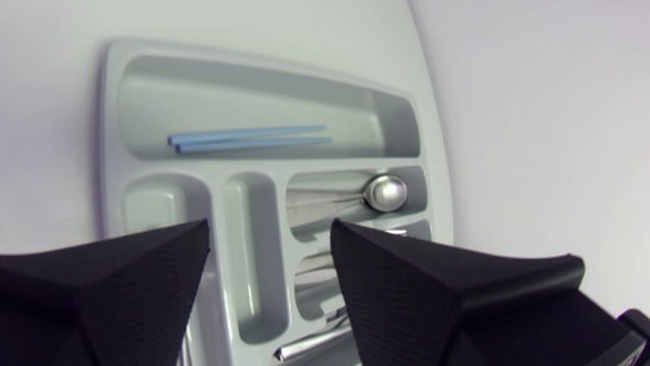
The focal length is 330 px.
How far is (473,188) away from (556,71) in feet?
0.93

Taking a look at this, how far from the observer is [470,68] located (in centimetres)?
59.6

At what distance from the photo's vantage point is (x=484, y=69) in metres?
0.58

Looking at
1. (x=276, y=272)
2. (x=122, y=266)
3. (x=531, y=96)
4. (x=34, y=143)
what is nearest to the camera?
(x=122, y=266)

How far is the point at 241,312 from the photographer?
240 millimetres

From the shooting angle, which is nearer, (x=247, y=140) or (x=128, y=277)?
(x=128, y=277)

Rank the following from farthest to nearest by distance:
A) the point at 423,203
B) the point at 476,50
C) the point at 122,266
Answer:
1. the point at 476,50
2. the point at 423,203
3. the point at 122,266

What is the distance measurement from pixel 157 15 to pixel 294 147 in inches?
6.85

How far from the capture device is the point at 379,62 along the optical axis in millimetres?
478

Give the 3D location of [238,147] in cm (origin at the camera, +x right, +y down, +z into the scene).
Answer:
(-7.0, -2.8, 26.5)

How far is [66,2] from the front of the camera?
162 millimetres

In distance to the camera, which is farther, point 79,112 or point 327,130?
point 327,130

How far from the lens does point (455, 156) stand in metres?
0.64

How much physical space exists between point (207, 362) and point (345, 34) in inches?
16.23

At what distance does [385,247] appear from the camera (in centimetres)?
8.1

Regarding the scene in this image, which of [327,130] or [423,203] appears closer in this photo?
[327,130]

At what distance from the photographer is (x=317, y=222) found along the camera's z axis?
0.33 metres

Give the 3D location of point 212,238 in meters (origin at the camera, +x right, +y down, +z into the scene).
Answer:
(-0.070, 0.037, 0.202)

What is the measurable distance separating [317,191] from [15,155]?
26.3cm

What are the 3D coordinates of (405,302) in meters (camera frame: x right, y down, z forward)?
(0.018, 0.026, 0.069)

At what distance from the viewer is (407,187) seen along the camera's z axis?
1.339ft

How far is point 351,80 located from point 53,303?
0.31m

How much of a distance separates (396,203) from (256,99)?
214 millimetres
